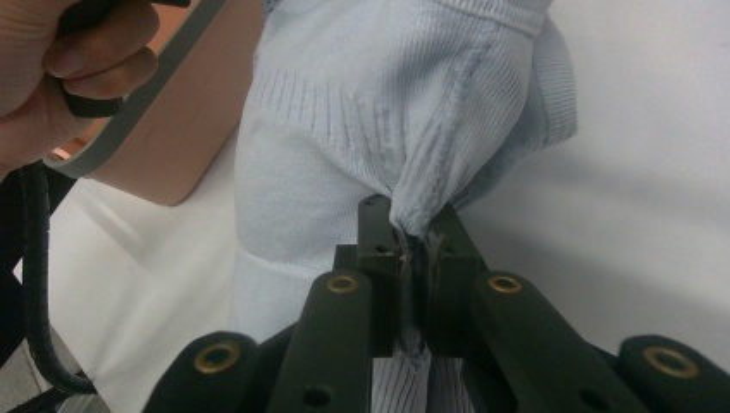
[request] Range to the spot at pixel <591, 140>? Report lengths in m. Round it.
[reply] Approximately 0.20 metres.
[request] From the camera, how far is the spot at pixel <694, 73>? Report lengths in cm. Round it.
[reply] Roughly 19 centimetres from the viewpoint.
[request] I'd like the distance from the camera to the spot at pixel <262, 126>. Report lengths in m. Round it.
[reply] 0.13 metres or so.
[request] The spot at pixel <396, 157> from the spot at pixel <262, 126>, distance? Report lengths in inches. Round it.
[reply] ~2 inches
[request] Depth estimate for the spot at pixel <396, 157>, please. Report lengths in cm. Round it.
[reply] The spot at pixel <396, 157> sits about 11 centimetres away.
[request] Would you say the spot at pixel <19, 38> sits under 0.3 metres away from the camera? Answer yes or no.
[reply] Yes
